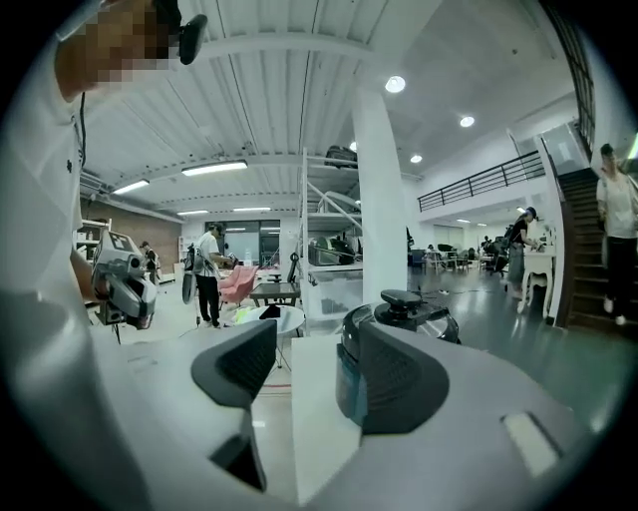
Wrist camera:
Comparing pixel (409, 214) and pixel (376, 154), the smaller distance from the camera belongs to pixel (376, 154).
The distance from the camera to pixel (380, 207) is 0.96 m.
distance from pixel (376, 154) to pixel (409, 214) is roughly 6.58 m
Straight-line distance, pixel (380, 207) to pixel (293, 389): 1.05 m.
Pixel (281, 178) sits 3.37 m from the camera.
